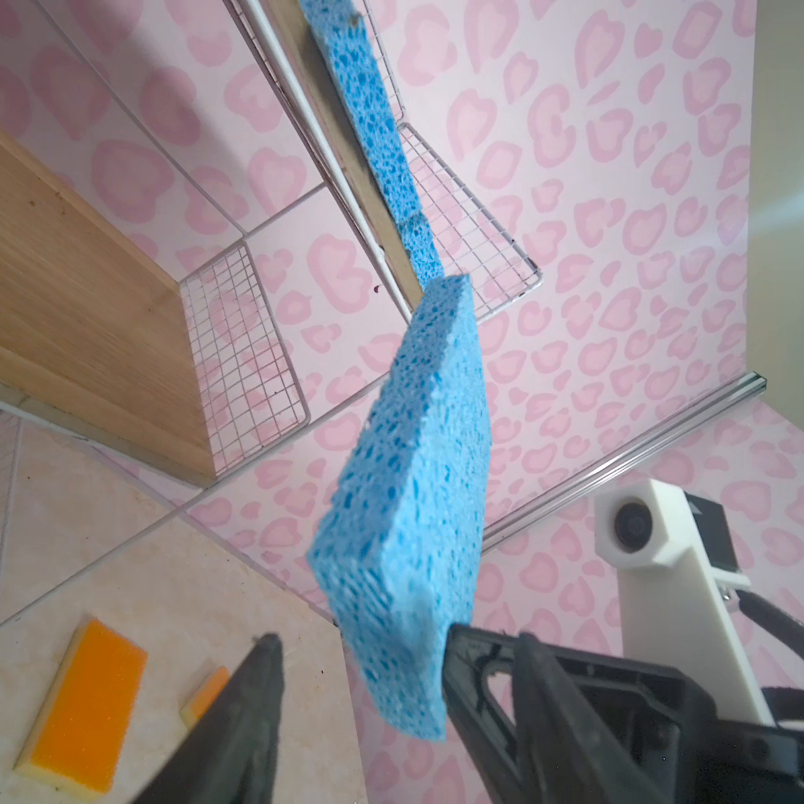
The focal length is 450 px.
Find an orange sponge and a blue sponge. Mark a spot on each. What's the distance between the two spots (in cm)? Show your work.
Orange sponge: at (70, 755), depth ≈ 34.9 cm
Blue sponge: at (395, 551), depth ≈ 8.6 cm
Difference across the image ≈ 34.2 cm
Depth difference = 34.9 − 8.6 = 26.3 cm
Total distance = √(difference across the image² + depth difference²) = √(34.2² + 26.3²) = 43.1 cm
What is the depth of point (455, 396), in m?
0.14
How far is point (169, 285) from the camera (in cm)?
36.4
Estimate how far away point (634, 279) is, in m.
0.69
